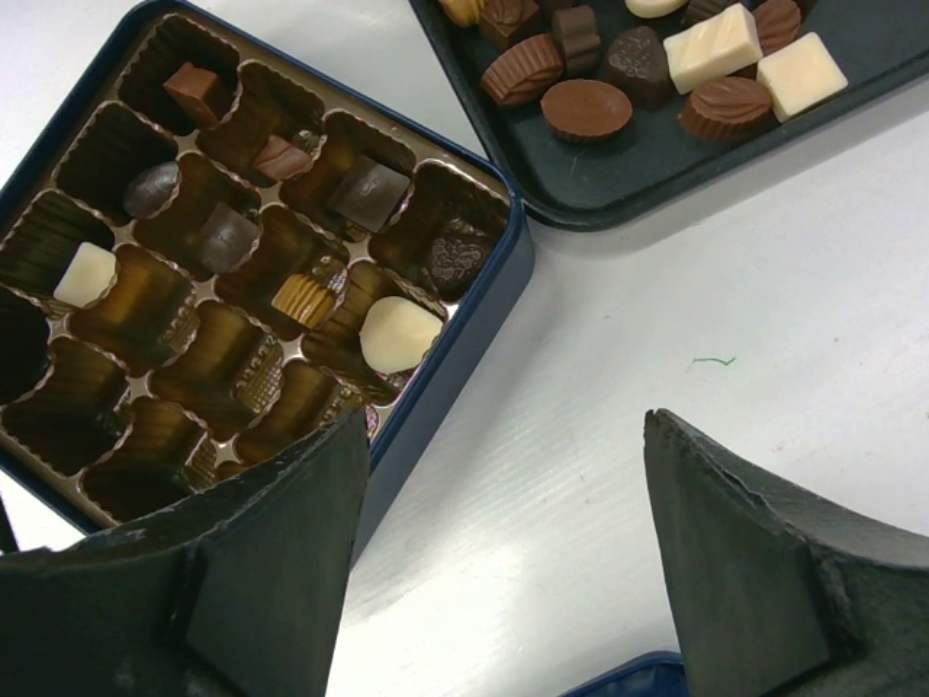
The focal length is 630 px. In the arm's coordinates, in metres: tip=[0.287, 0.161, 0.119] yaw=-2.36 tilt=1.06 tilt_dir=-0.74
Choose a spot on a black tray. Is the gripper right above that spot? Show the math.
Black tray: at (592, 185)
Spot straight below the gripper: (532, 438)
Gap right in the picture ≈ 0.028 m
Gap up in the picture ≈ 0.108 m
Picture right, in the arm's axes = (cos(yaw), sin(yaw)) = (cos(-2.36), sin(-2.36)) = (-0.710, -0.704)
Picture up, in the arm's axes = (-sin(yaw), cos(yaw)) = (0.704, -0.710)
Move = gap right × picture right + gap up × picture up = 0.028 × (-0.710, -0.704) + 0.108 × (0.704, -0.710) = (0.056, -0.096) m
Goal = tip + move = (0.287, 0.161) + (0.056, -0.096) = (0.343, 0.065) m
Length of the move = √(0.056² + (-0.096)²) = 0.111 m
Lined up (within 0.02 m)? 0.111 ≥ 0.02, so no
